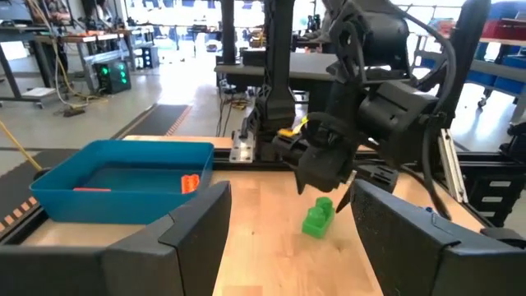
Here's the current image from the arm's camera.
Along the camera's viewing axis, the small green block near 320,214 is 40.3 cm out.
